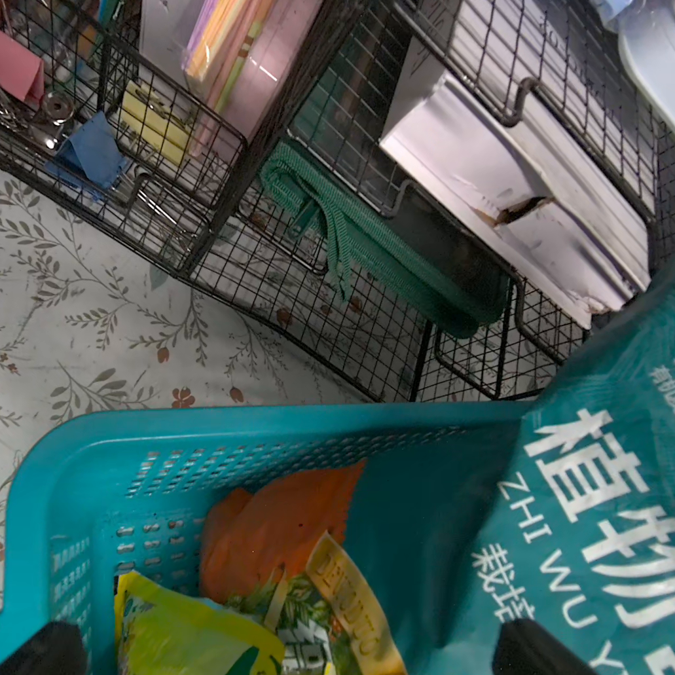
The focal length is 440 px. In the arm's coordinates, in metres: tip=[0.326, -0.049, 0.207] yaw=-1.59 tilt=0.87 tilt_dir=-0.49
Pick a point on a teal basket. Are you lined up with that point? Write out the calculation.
Teal basket: pixel (107, 456)
Spot straight below the gripper: (129, 570)
Gap right in the image ≈ -0.028 m
Gap up in the image ≈ 0.048 m
Image right, in the arm's axes = (cos(yaw), sin(yaw)) = (cos(-1.59), sin(-1.59)) = (-0.019, -1.000)
Image up, in the arm's axes = (-sin(yaw), cos(yaw)) = (1.000, -0.019)
Move = gap right × image right + gap up × image up = -0.028 × (-0.019, -1.000) + 0.048 × (1.000, -0.019) = (0.049, 0.027) m
Target = tip + move = (0.326, -0.049) + (0.049, 0.027) = (0.375, -0.022) m
Length of the move = √(0.049² + 0.027²) = 0.056 m
Lined up (within 0.02 m)? 0.056 ≥ 0.02, so no
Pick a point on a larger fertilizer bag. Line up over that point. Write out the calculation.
Larger fertilizer bag: pixel (674, 516)
Spot straight below the gripper: (129, 570)
Gap right in the image ≈ 0.119 m
Gap up in the image ≈ 0.024 m
Image right, in the arm's axes = (cos(yaw), sin(yaw)) = (cos(-1.59), sin(-1.59)) = (-0.019, -1.000)
Image up, in the arm's axes = (-sin(yaw), cos(yaw)) = (1.000, -0.019)
Move = gap right × image right + gap up × image up = 0.119 × (-0.019, -1.000) + 0.024 × (1.000, -0.019) = (0.022, -0.119) m
Target = tip + move = (0.326, -0.049) + (0.022, -0.119) = (0.348, -0.168) m
Length of the move = √(0.022² + (-0.119)²) = 0.121 m
Already lined up (within 0.02 m)? 0.121 ≥ 0.02, so no
